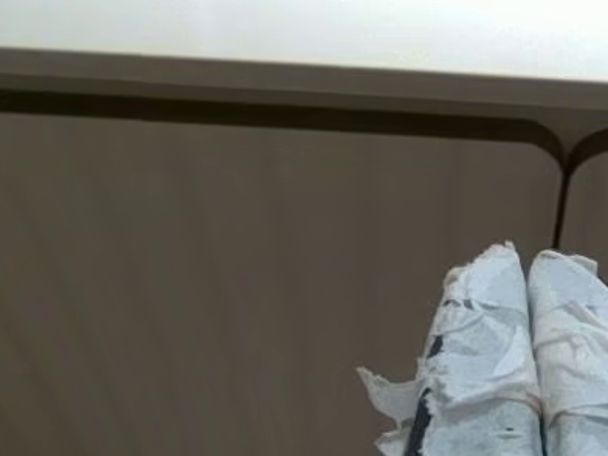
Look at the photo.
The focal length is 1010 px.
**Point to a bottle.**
not in frame

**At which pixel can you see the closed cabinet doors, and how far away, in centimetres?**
177,368, 66.5 centimetres

